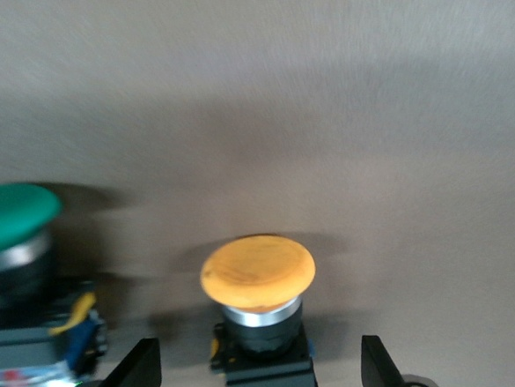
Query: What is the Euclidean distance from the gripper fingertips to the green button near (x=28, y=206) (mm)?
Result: 112 millimeters.
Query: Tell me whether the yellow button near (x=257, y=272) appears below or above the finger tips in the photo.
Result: Above.
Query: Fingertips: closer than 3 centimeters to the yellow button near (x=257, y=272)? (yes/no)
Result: No.
